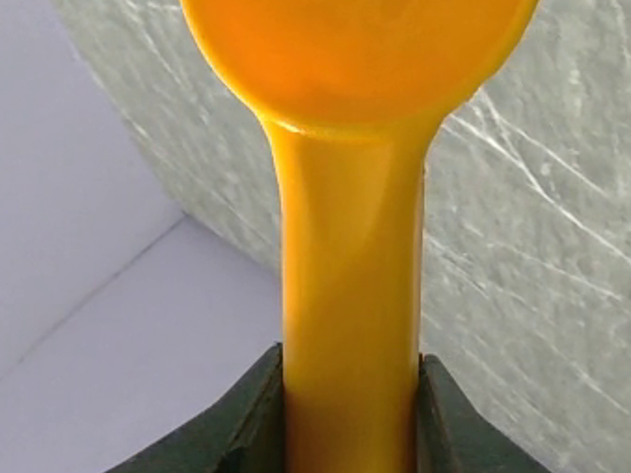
Is the camera more than 100 centimetres away from the point at x=484, y=302? Write 1 for yes and 0 for no.
0
I need to know if the point at x=15, y=142 is closer than 45 centimetres to the camera. Write 1 for yes and 0 for no.
0
Any idea how far the point at x=213, y=295 is from the point at x=363, y=319? [cm]
73.8 centimetres
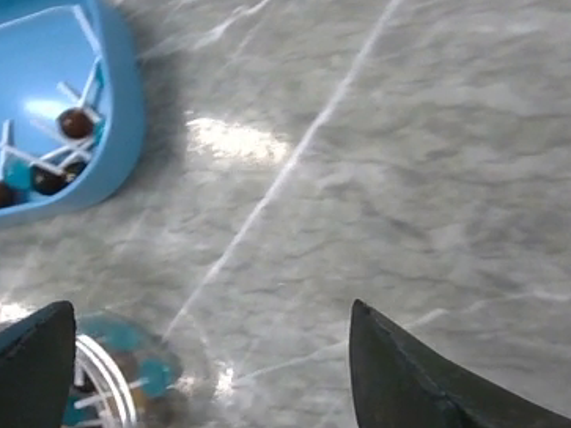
Is the camera more than 4 centimetres away from the point at x=436, y=386? Write 1 for yes and 0 for no.
1
I need to know if the point at x=110, y=247 is closer than 10 centimetres to the camera. Write 1 for yes and 0 for no.
0
Any idea how far the point at x=36, y=370 is from the point at x=541, y=312? [cm]
19.2 centimetres
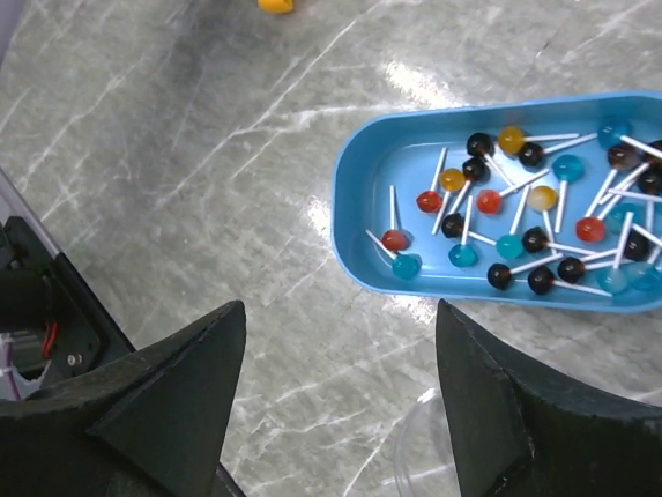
Is the camera more than 10 centimetres away from the point at x=471, y=297? Write 1 for yes and 0 for no.
1
I need to know if the point at x=595, y=323 is closer than 54 centimetres to the camera. Write 1 for yes and 0 for no.
1
Any idea how far the point at x=432, y=24 is from the point at x=595, y=323? [cm]
20.7 centimetres
